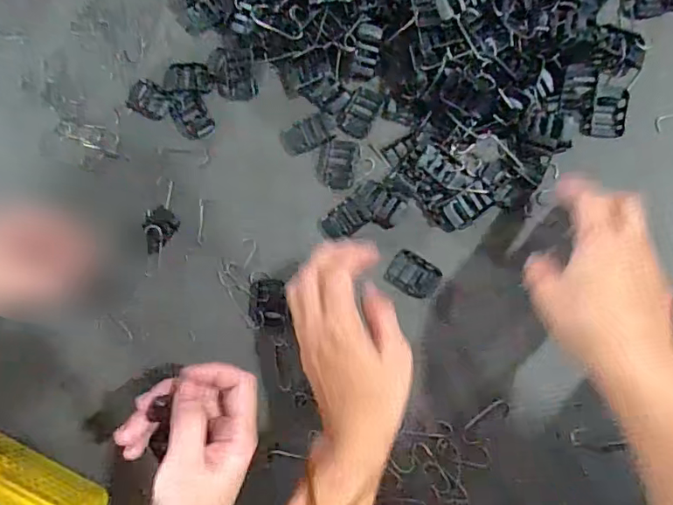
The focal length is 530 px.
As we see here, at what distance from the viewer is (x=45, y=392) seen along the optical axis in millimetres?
430

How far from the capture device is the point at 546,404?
0.394 m

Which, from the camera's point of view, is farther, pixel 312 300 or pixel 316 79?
pixel 316 79

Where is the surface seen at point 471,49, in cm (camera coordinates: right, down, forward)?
(9.7, -14.7, 38.3)

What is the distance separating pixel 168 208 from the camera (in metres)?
0.449

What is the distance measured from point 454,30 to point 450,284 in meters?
0.187

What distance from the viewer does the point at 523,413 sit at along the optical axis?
0.397 metres

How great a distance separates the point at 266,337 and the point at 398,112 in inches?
8.26

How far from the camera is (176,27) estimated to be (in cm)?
46.3

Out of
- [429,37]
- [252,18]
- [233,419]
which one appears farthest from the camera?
[252,18]

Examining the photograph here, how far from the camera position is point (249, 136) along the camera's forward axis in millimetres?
442

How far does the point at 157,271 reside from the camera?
1.463 ft

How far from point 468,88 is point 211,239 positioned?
0.775 ft

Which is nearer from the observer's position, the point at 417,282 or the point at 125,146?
the point at 417,282

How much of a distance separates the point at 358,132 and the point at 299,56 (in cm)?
7.7

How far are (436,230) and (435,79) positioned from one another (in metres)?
0.112

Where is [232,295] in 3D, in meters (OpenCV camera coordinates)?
(-0.085, 0.035, 0.435)

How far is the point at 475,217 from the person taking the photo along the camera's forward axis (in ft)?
1.337

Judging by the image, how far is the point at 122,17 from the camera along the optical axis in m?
0.473

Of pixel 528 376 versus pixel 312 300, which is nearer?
pixel 312 300

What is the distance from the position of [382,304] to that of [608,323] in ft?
0.454

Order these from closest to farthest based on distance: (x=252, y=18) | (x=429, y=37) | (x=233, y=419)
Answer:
1. (x=233, y=419)
2. (x=429, y=37)
3. (x=252, y=18)

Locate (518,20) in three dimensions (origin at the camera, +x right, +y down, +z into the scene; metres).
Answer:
(0.131, -0.167, 0.383)
